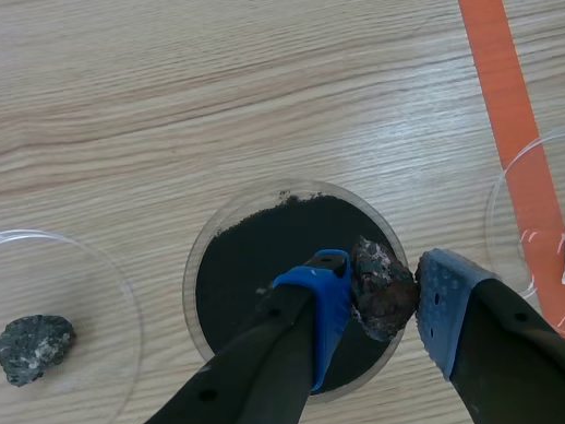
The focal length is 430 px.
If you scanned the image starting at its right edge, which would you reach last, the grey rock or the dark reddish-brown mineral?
The grey rock.
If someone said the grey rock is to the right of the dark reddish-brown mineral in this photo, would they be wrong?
Yes.
